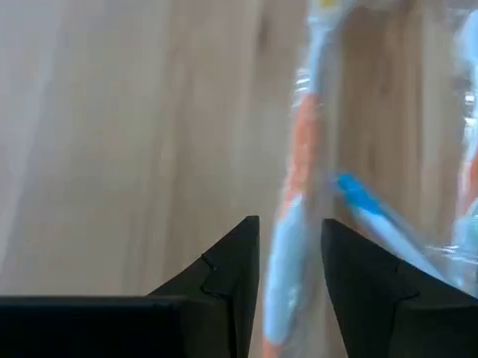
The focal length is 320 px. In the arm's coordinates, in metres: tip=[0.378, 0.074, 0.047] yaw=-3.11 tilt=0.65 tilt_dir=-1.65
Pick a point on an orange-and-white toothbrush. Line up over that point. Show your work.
Orange-and-white toothbrush: at (294, 189)
Where the gripper would land: (282, 246)
Offset right in the image ≈ 0.006 m
Offset up in the image ≈ 0.026 m
Image right, in the arm's axes = (cos(yaw), sin(yaw)) = (cos(-3.11), sin(-3.11)) = (-1.000, -0.032)
Image up, in the arm's axes = (-sin(yaw), cos(yaw)) = (0.032, -1.000)
Move = offset right * image right + offset up * image up = 0.006 * (-1.000, -0.032) + 0.026 * (0.032, -1.000) = (-0.005, -0.026) m
Target = tip + move = (0.378, 0.074) + (-0.005, -0.026) = (0.373, 0.048) m
Distance to move = sqrt((-0.005)^2 + (-0.026)^2) = 0.026 m
Lined up already (within 0.02 m)? 0.026 >= 0.02, so no
